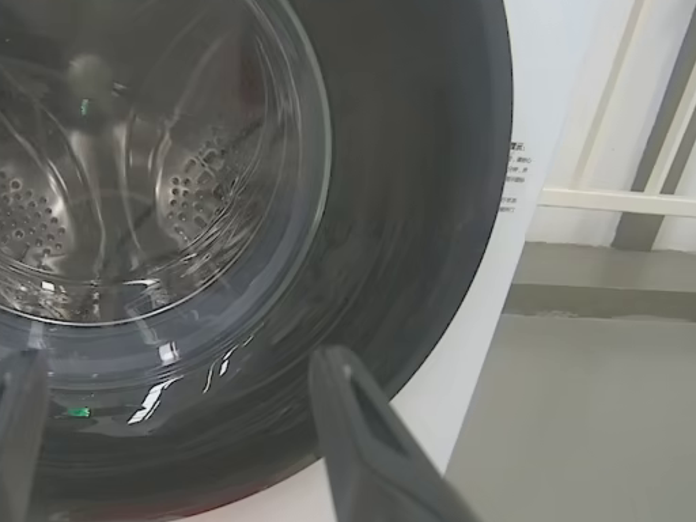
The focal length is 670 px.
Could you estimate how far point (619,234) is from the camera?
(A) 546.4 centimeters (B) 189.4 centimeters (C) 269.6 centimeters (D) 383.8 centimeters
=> (B)
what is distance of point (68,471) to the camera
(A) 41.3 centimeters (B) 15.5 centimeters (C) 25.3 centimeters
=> (A)
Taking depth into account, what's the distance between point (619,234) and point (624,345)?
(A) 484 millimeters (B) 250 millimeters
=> (A)
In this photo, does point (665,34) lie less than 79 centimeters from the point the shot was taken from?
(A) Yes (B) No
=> (B)
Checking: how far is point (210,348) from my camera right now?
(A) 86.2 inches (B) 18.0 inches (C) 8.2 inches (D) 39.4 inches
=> (B)
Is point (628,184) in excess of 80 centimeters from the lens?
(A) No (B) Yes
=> (B)
